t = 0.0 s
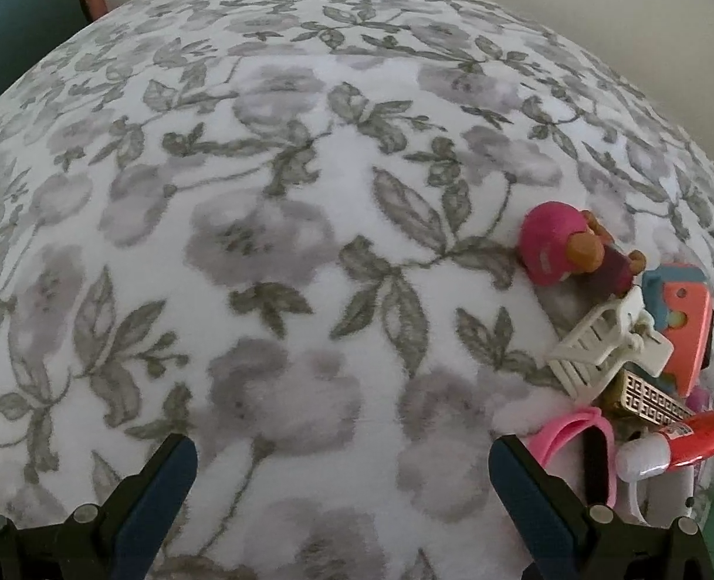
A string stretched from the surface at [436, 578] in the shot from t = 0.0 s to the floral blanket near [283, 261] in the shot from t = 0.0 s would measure 15.7 cm.
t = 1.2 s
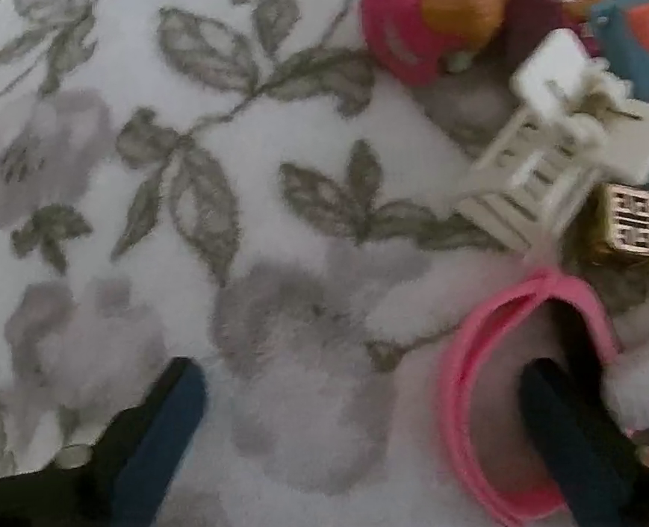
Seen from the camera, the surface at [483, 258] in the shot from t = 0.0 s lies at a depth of 17.3 cm.
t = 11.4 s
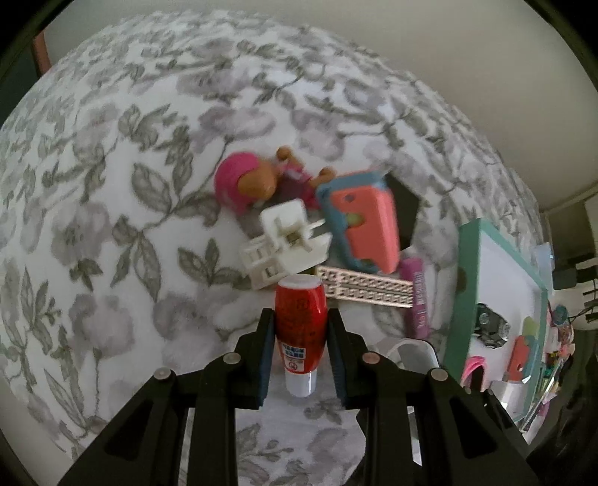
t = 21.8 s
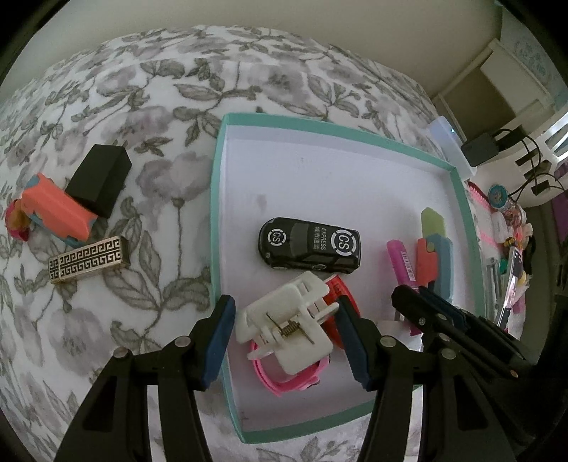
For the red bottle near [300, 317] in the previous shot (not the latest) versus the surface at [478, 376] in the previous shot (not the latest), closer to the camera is the red bottle near [300, 317] in the previous shot (not the latest).
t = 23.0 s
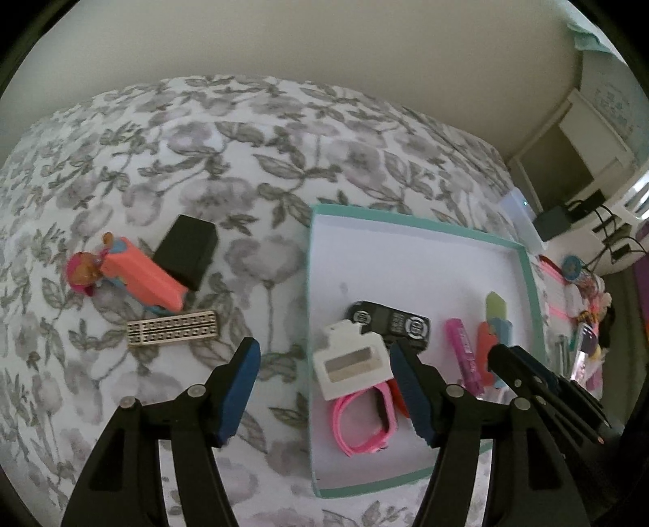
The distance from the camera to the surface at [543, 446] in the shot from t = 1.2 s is 9.2 cm.
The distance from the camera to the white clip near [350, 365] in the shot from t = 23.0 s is 16.1 cm.
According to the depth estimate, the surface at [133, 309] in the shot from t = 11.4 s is 12.1 cm from the camera.
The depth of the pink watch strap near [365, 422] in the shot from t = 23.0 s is 17.6 cm.
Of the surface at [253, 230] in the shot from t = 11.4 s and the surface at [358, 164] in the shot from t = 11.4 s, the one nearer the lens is the surface at [253, 230] in the shot from t = 11.4 s.
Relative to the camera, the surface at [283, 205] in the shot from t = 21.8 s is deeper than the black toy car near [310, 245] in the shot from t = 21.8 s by 3.1 cm.
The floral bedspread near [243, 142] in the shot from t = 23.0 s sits 24.8 cm from the camera.
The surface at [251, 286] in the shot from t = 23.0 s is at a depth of 19.9 cm.
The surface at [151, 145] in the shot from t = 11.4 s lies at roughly 14.8 cm from the camera.
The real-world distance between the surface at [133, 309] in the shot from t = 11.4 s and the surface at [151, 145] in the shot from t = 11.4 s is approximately 13.3 cm.
